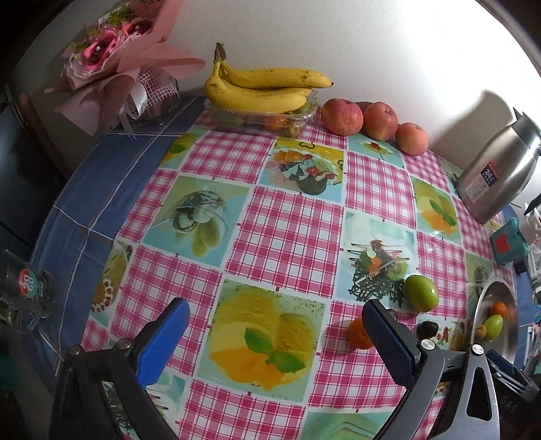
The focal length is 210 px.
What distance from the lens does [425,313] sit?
0.211m

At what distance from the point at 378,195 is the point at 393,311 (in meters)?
0.170

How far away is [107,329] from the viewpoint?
18.1 centimetres

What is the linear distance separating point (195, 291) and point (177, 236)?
0.074 m

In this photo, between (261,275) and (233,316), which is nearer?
(233,316)

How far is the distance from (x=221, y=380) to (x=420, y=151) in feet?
1.631

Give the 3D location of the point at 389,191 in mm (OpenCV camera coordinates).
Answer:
(182, -74, 288)

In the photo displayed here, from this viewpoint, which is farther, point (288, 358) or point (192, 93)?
point (192, 93)

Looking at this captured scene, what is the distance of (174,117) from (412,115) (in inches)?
20.39

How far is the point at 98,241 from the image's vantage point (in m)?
0.230

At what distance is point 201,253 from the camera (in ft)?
0.767

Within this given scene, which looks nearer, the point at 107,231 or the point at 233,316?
the point at 233,316

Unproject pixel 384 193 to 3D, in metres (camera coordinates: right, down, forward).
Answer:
(0.172, -0.070, 0.286)

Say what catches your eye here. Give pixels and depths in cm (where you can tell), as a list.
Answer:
- bouquet (115, 64)
- glass (24, 288)
- green fruit (421, 293): 19.4 cm
- orange (358, 333): 18.0 cm

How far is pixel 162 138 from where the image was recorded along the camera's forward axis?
324mm

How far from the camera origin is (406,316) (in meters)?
0.210

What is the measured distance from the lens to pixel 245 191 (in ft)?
0.898

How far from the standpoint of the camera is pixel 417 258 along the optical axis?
0.244m
